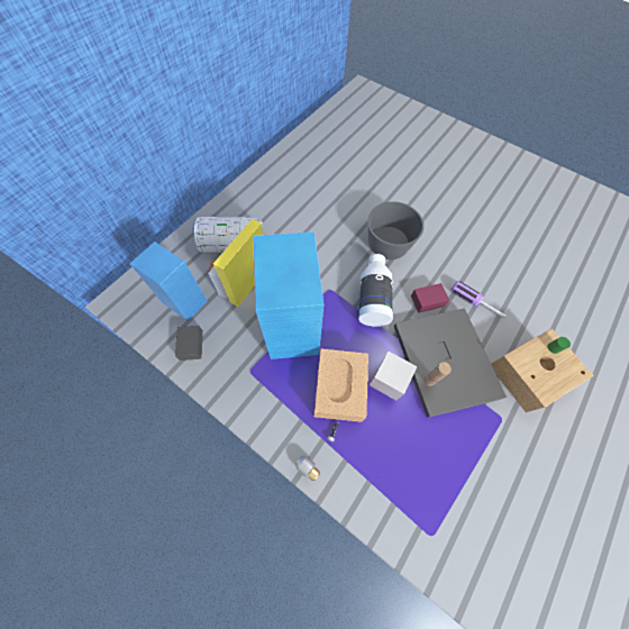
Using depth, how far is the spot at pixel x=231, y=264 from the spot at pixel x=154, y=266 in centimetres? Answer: About 11.2 centimeters
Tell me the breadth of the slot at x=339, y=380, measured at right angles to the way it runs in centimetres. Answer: About 3.8 centimeters
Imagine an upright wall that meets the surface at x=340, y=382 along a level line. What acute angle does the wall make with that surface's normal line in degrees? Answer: About 0 deg
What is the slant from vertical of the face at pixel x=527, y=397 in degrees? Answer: About 0 deg
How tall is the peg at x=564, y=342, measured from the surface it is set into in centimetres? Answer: About 2.5 centimeters
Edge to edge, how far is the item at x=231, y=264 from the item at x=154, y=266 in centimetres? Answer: About 4.3 centimeters
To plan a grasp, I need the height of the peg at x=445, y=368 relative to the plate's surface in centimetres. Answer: About 6.9 centimeters
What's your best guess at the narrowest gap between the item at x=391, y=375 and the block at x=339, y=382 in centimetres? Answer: About 1.0 centimeters
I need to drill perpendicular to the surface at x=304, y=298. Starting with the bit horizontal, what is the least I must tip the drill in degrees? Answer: About 90 deg
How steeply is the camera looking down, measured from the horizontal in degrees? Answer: About 65 deg
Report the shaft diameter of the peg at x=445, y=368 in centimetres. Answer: About 1.8 centimeters
